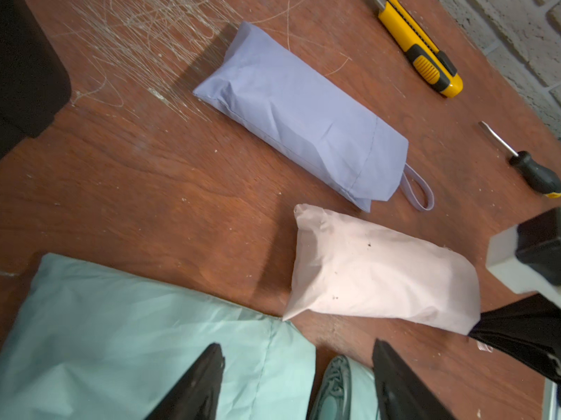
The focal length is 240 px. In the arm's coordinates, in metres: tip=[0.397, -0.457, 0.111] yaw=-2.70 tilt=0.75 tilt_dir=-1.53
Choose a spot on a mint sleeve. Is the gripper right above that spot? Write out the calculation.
Mint sleeve: pixel (114, 327)
Going straight down, the gripper lands at: (264, 317)
Gap right in the image: about -0.085 m
Gap up in the image: about 0.001 m
Image right, in the arm's axes = (cos(yaw), sin(yaw)) = (cos(-2.70), sin(-2.70)) = (-0.904, -0.427)
Image up, in the arm's axes = (-sin(yaw), cos(yaw)) = (0.427, -0.904)
Move = gap right * image right + gap up * image up = -0.085 * (-0.904, -0.427) + 0.001 * (0.427, -0.904) = (0.077, 0.035) m
Goal = tip + move = (0.397, -0.457) + (0.077, 0.035) = (0.474, -0.422) m
Distance to move = sqrt(0.077^2 + 0.035^2) = 0.085 m
Lined up (within 0.02 m)? 0.085 >= 0.02, so no
